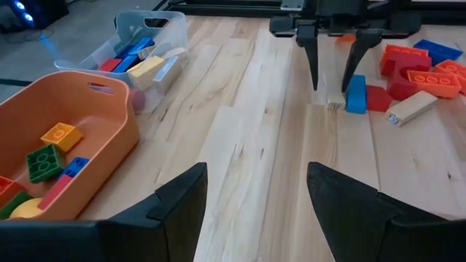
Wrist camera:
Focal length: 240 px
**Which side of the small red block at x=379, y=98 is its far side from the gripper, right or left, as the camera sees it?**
right

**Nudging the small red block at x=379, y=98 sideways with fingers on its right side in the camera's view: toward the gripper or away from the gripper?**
toward the gripper

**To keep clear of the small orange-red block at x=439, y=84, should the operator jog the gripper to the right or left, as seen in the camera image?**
left

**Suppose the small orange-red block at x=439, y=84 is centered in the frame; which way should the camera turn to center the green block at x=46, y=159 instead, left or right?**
left

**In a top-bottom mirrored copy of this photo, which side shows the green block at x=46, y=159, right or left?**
left

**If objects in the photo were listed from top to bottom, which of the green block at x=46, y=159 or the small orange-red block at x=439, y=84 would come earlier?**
the small orange-red block

